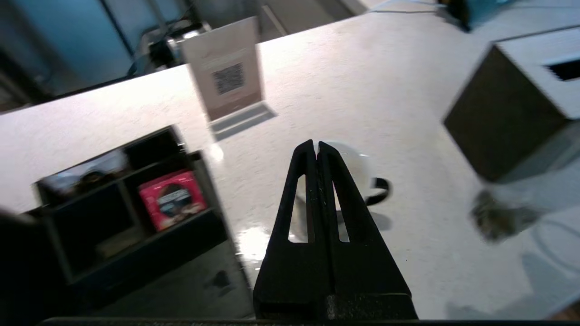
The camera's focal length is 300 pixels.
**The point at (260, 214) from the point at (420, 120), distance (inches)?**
12.0

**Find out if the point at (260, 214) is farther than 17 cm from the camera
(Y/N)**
Y

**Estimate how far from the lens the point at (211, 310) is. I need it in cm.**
33.9

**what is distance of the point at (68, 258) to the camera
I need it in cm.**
31.1

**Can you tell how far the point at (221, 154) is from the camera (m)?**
0.452

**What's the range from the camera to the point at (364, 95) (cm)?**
51.4

